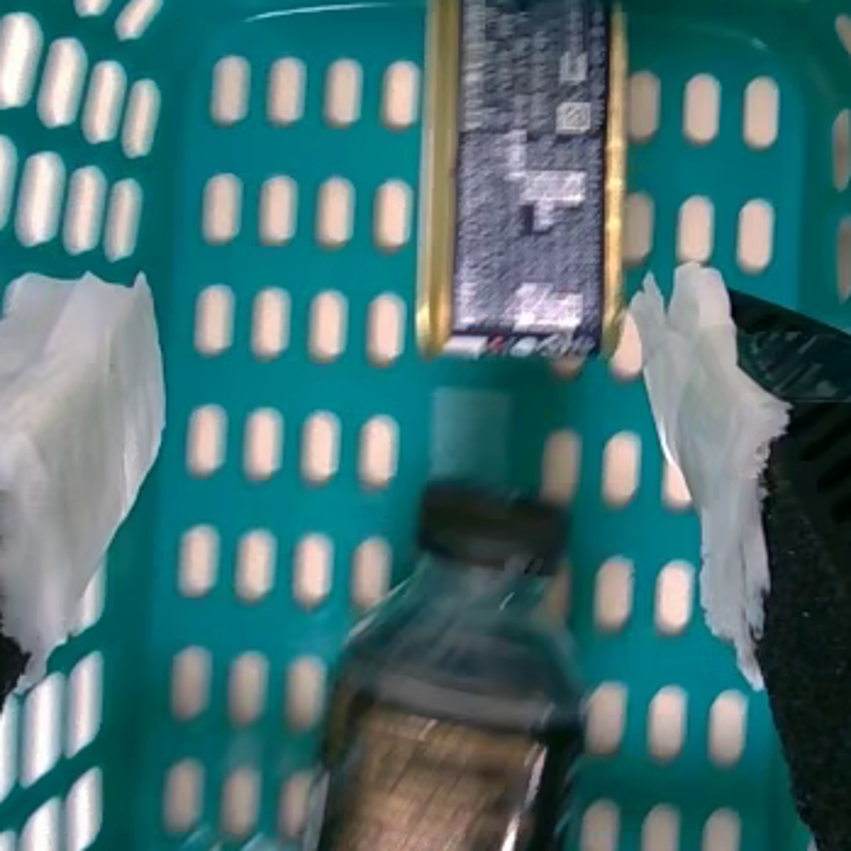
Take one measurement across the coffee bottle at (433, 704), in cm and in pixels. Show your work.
Real size ≈ 5.9 cm
Endpoints: (333, 687), (578, 730)
Size in the image = sqrt((578 - 333)^2 + (730 - 687)^2) = 249 px
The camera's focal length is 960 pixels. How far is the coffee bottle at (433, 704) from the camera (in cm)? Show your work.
Depth = focal length * real size / size in the image = 960 * 5.9 / 249 = 22.7 cm
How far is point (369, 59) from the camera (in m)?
0.30
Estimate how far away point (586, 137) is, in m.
0.24
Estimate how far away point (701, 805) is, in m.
0.28
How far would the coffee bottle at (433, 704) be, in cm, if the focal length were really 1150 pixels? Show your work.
Depth = focal length * real size / size in the image = 1150 * 5.9 / 249 = 27.2 cm
